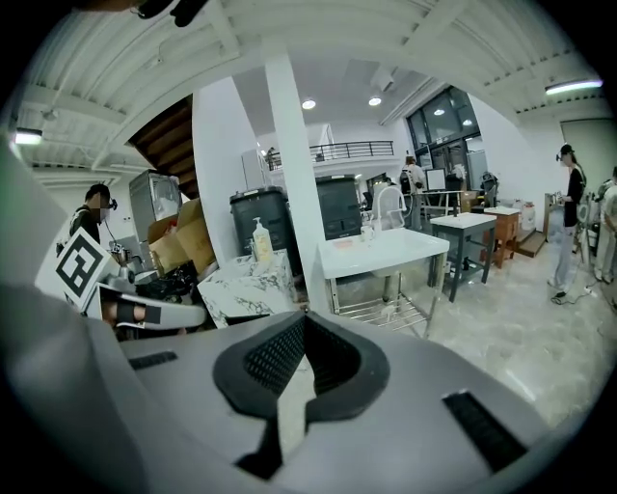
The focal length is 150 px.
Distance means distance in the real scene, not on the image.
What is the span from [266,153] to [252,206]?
531.8 centimetres

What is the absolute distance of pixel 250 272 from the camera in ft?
3.282

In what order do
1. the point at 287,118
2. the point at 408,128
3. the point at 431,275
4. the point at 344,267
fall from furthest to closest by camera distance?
the point at 408,128
the point at 431,275
the point at 287,118
the point at 344,267

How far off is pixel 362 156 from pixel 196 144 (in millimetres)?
6767

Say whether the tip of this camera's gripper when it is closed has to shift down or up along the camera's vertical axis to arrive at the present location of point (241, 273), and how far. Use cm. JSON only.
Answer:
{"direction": "down", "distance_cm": 17.1}

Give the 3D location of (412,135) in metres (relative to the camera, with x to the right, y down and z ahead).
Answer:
(4.676, -4.800, 4.800)

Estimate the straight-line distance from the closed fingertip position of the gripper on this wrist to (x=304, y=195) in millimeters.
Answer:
982

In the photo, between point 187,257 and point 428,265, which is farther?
point 428,265

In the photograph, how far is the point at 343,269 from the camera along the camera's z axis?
0.633m

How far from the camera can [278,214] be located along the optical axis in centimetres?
135.6

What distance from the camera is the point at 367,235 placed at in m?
0.983

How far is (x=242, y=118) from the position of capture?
2.286 m

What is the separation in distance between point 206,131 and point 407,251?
2114 mm

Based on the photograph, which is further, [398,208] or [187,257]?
[398,208]

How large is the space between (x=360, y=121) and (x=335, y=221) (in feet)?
23.828

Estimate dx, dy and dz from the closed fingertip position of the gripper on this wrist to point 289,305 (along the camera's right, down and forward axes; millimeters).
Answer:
(-98, 311, 692)

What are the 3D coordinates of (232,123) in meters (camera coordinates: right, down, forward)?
(-1.235, -1.970, 1.835)

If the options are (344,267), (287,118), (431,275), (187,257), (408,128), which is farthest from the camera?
(408,128)

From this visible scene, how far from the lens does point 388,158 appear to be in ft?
19.449

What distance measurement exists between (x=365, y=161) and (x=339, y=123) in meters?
2.159

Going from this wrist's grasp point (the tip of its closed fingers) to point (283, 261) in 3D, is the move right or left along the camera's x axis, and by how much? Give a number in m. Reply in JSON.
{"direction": "left", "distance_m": 0.142}

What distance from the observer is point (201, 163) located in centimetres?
112.4

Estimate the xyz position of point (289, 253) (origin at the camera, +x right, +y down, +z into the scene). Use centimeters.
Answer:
(-18.2, 10.7, 144.3)

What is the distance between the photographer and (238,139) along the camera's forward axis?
2.049 m

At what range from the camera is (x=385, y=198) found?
5.894ft

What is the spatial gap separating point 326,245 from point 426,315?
0.888 metres

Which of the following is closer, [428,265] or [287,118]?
[287,118]
